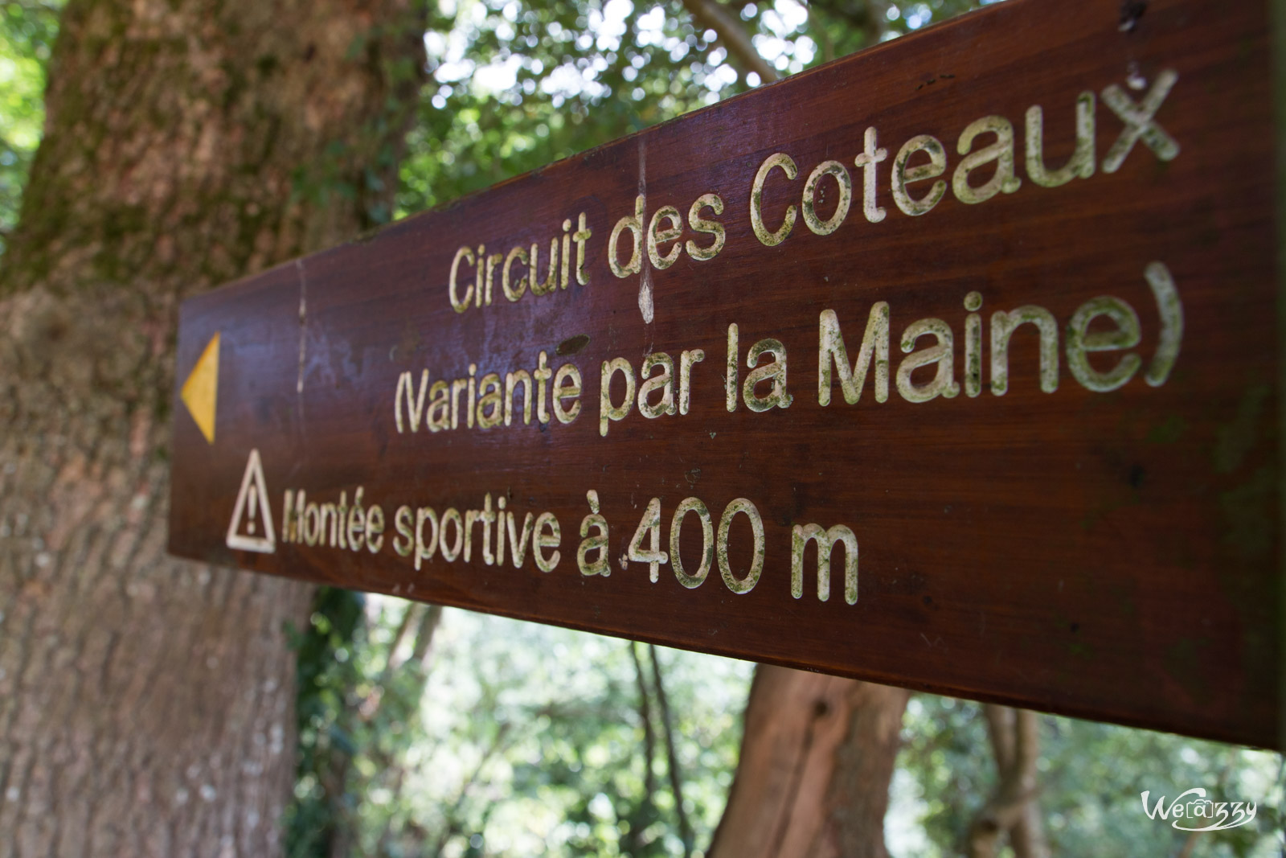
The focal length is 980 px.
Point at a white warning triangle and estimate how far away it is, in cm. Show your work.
Position in the image: (252, 512)
Opposite edges: (252, 549), (254, 450)
Span in pixels = sqrt((254 - 252)^2 + (549 - 450)^2) = 99 px
Actual span: about 5.3 cm
Depth = focal length * actual span / span in pixels = 980 * 5.3 / 99 = 52.5 cm
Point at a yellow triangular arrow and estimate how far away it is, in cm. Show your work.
Position in the image: (203, 388)
Opposite edges: (206, 440), (211, 337)
Span in pixels = sqrt((211 - 206)^2 + (440 - 337)^2) = 103 px
Actual span: about 6.0 cm
Depth = focal length * actual span / span in pixels = 980 * 6.0 / 103 = 57.1 cm
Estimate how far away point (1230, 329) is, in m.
0.269
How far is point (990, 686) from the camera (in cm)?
29.3
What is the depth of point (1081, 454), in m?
0.285
